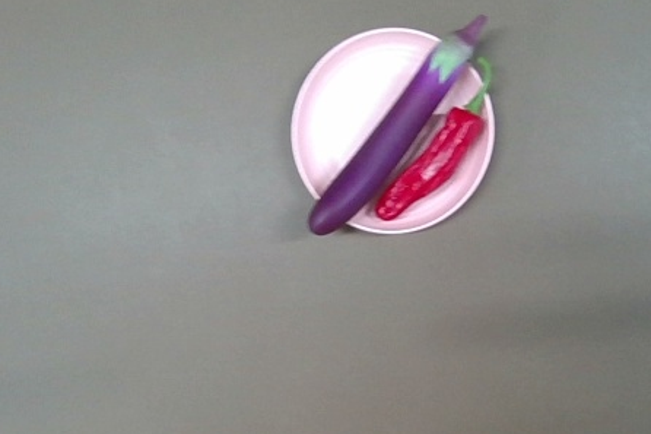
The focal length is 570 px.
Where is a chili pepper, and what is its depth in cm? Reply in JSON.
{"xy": [435, 165], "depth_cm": 54.7}
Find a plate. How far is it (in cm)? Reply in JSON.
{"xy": [358, 79], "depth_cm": 57.1}
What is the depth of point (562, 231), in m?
0.590
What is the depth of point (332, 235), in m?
0.605
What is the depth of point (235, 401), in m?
0.640
